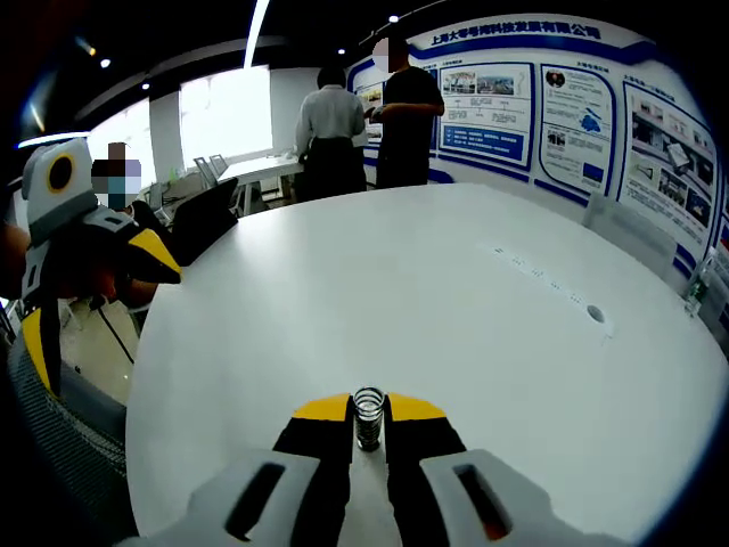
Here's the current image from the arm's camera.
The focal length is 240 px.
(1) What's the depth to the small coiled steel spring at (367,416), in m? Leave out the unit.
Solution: 0.107
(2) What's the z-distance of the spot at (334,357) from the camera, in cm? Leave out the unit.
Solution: 21.3
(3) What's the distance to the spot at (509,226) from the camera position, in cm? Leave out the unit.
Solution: 50.8
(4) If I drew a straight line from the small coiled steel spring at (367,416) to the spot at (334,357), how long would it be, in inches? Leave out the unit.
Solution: 4.4
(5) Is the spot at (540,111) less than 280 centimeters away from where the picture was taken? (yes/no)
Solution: Yes
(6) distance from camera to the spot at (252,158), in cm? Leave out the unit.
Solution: 360.3
